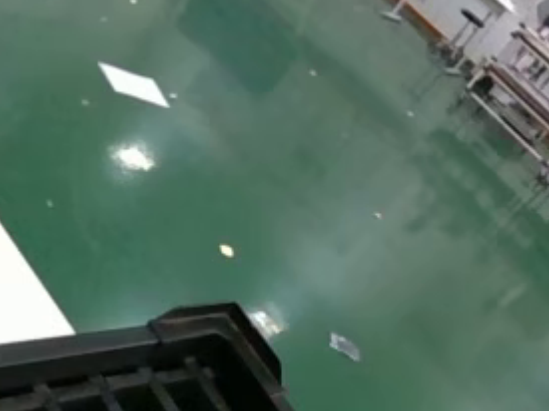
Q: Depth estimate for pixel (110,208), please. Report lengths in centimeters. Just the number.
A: 225.1
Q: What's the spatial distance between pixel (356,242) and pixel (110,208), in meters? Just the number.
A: 1.177
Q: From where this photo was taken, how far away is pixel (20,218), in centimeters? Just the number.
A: 198.3
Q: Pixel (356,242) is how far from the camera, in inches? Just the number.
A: 122.7
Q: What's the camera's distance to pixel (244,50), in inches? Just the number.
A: 163.3
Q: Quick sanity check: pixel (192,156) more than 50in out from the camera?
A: Yep.
